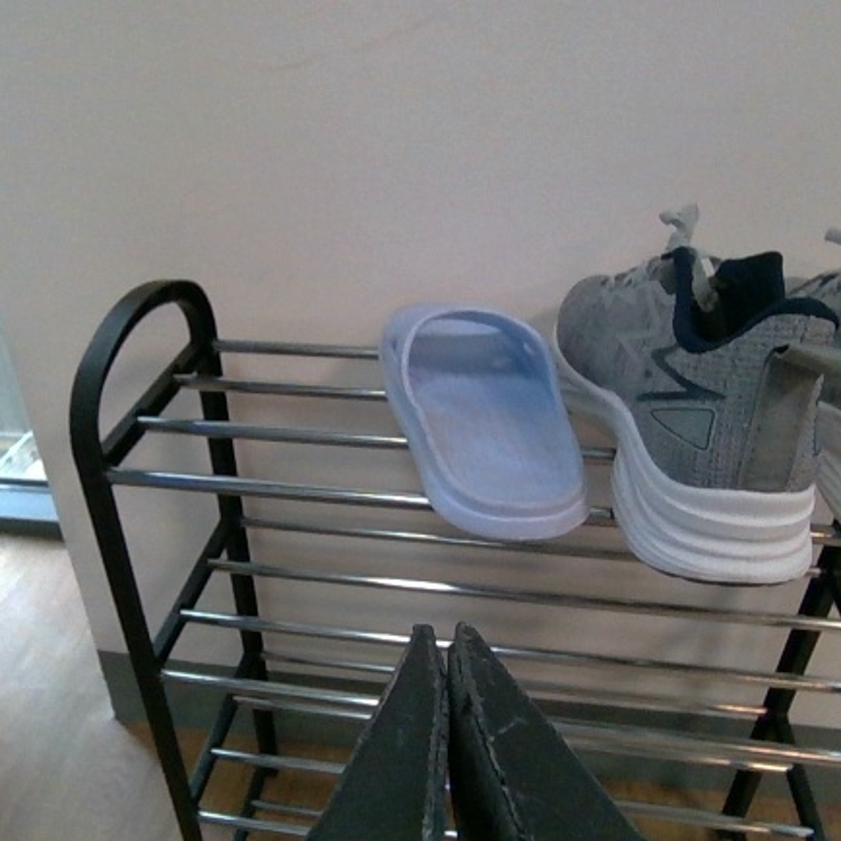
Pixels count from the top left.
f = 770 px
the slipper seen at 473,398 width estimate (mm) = 88
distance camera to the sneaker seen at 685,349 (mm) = 317
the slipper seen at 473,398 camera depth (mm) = 448
